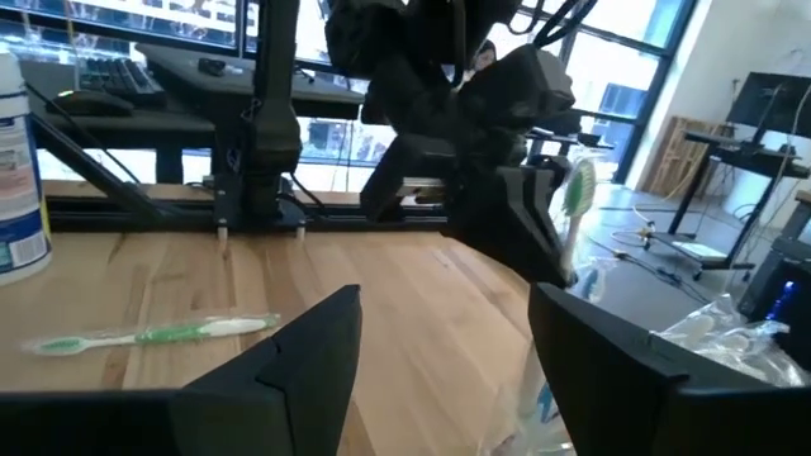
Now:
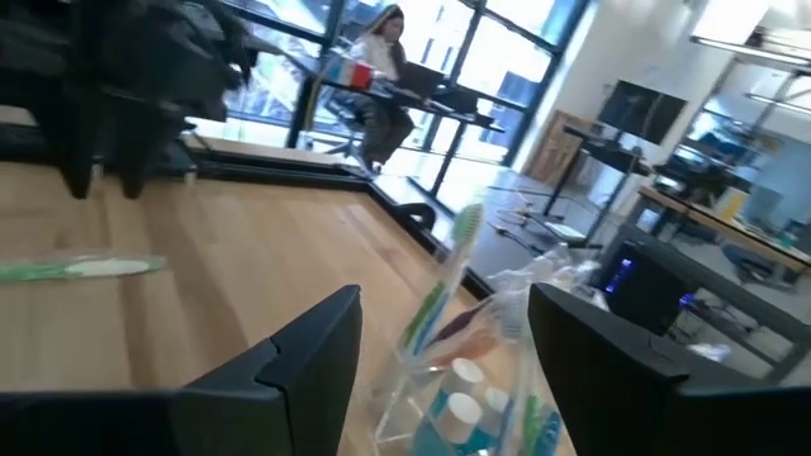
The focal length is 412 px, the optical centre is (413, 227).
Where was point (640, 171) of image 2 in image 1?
[795, 173]
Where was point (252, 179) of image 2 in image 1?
[357, 228]
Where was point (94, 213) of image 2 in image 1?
[222, 273]
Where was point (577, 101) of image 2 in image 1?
[696, 104]
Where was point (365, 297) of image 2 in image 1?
[475, 347]
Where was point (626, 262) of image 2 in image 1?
[790, 285]
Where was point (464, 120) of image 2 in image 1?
[566, 142]
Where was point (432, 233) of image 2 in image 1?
hidden
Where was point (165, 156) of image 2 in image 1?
[278, 213]
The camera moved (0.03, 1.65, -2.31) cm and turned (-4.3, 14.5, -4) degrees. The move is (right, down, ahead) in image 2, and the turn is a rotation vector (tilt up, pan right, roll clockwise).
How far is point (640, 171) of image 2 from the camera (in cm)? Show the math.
Match in image 1: (795, 173)
Lens distortion: small
Without the rotation = (795, 173) rotated by (4.3, -14.5, 4) degrees = (641, 172)
Shift in x = 641 − 640 = 1 px, too small to triangulate
Depth by eye ≈ 303.6 cm
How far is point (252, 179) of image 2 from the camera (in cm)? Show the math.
Match in image 1: (357, 228)
Lens distortion: small
Without the rotation = (357, 228) rotated by (4.3, -14.5, 4) degrees = (245, 188)
Shift in y = 188 − 179 = 9 px, too small to triangulate
Depth by eye ≈ 64.1 cm
